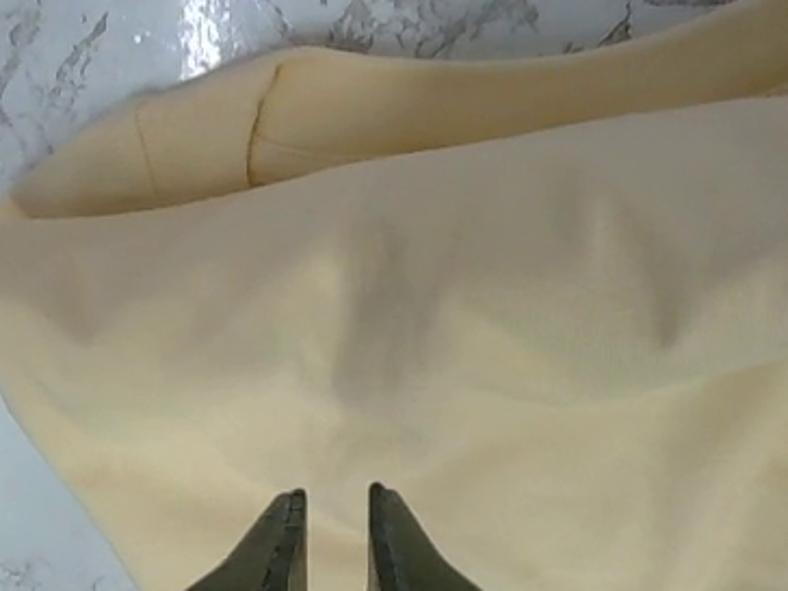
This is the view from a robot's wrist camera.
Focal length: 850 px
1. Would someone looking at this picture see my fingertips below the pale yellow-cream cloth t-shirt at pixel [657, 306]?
Yep.
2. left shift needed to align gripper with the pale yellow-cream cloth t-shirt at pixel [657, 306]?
Nope.
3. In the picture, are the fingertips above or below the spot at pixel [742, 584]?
Above.
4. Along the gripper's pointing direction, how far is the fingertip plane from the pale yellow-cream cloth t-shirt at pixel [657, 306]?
0.8 inches.
